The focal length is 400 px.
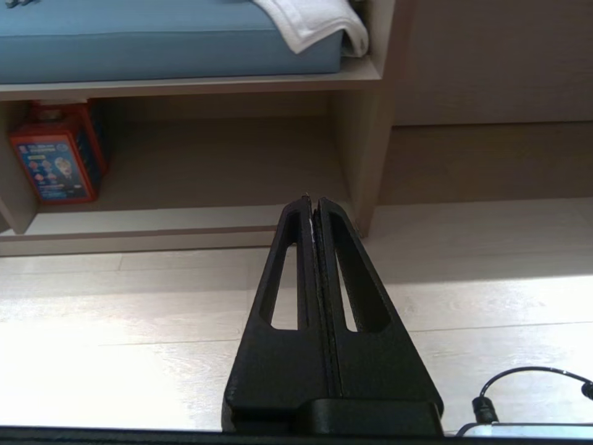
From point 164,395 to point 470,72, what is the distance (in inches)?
48.72

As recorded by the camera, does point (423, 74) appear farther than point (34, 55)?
Yes

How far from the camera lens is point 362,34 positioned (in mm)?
725

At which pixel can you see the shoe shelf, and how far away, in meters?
(202, 167), 1.094 meters

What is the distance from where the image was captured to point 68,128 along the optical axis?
2.873ft

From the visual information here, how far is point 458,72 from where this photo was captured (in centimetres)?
127.4

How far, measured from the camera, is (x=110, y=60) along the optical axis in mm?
674

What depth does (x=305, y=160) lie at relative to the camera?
3.687ft

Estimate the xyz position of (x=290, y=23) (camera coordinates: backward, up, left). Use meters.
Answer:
(-0.661, 0.327, 0.010)

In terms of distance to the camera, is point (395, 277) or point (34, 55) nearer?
point (34, 55)

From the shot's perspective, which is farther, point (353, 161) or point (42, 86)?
point (353, 161)

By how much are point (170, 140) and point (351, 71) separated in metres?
0.642

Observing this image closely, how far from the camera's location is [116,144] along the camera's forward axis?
3.775ft

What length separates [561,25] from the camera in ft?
3.940

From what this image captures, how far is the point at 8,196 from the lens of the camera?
2.781 ft

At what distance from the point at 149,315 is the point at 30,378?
242mm

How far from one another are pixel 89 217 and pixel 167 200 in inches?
7.39

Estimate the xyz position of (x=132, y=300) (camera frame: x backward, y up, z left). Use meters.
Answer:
(-0.870, -0.172, 0.362)
